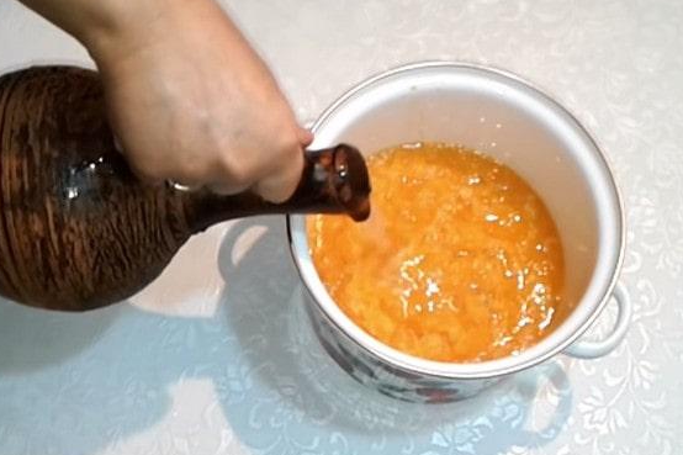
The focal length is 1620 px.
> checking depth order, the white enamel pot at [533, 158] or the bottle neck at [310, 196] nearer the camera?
the bottle neck
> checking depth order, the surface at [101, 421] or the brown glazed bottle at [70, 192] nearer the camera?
the brown glazed bottle at [70, 192]
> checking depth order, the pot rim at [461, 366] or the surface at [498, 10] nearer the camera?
the pot rim at [461, 366]
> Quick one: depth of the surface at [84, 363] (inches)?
43.1 inches
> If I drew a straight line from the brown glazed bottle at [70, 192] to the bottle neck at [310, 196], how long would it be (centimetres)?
13.4 centimetres
